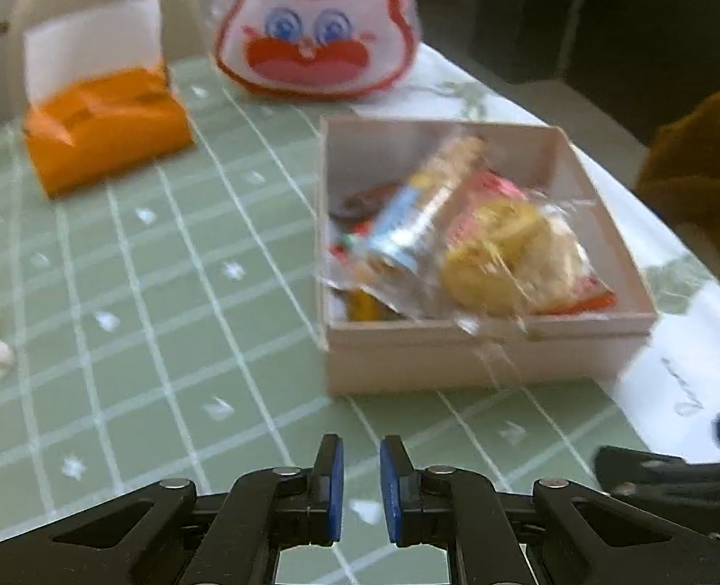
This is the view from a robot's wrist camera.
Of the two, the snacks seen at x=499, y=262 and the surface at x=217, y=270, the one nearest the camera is the snacks seen at x=499, y=262.
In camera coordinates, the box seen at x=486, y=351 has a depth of 10.8in.
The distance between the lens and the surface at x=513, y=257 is 10.0in.
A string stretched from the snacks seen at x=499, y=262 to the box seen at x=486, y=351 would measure 2.1in.
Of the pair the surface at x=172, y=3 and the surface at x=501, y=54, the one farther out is the surface at x=501, y=54.
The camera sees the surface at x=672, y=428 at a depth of 11.4in.
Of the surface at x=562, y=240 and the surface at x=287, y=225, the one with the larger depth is the surface at x=287, y=225.
